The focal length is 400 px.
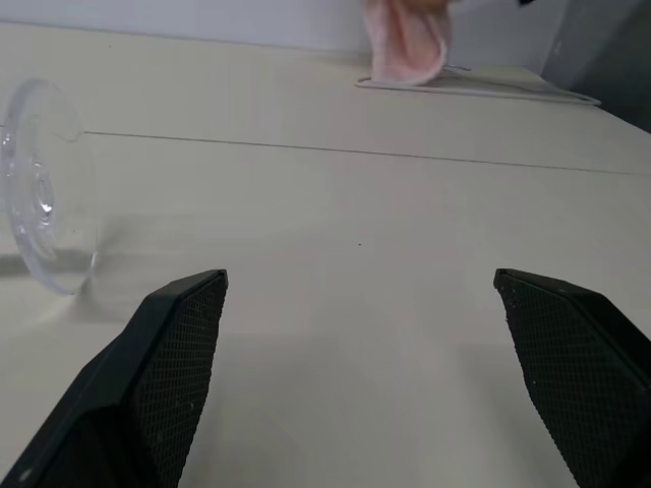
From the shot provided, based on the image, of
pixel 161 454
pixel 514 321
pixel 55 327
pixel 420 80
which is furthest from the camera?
pixel 420 80

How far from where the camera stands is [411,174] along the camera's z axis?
271 mm

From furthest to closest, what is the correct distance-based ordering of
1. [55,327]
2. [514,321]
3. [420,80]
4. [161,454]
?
[420,80] > [55,327] > [514,321] > [161,454]

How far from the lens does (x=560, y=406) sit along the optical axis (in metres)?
0.076

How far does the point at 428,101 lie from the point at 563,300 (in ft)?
1.312

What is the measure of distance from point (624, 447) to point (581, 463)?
0.013 m

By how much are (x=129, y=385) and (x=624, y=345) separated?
0.076 m

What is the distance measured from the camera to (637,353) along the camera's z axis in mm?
62

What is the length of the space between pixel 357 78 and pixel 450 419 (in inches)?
17.36

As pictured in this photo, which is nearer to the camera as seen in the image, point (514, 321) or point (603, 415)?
point (603, 415)

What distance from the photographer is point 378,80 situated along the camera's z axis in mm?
463

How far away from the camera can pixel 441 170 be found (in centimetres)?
28.3

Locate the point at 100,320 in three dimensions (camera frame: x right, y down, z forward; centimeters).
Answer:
(-8.0, 2.7, 14.5)

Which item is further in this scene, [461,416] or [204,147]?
[204,147]

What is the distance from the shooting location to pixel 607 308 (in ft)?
0.236

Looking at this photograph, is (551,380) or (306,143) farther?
(306,143)

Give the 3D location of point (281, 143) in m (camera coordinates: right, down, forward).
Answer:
(-0.027, -0.073, 0.285)

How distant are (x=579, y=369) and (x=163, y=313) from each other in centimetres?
7.4

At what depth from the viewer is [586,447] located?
0.227 ft

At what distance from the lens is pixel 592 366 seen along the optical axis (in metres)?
0.067

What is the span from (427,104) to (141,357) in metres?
0.420

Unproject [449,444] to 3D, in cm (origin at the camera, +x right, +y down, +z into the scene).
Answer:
(3.7, 5.6, 11.3)

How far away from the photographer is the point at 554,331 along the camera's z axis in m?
0.077
